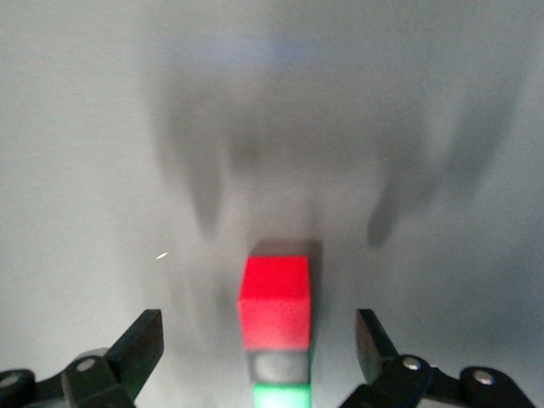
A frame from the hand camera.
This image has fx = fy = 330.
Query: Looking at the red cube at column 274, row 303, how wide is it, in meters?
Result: 0.033 m.
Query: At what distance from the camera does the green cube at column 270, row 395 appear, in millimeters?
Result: 175 mm.
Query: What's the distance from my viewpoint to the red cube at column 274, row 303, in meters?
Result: 0.147 m.
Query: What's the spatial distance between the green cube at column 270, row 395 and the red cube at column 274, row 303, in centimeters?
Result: 6.4 cm.
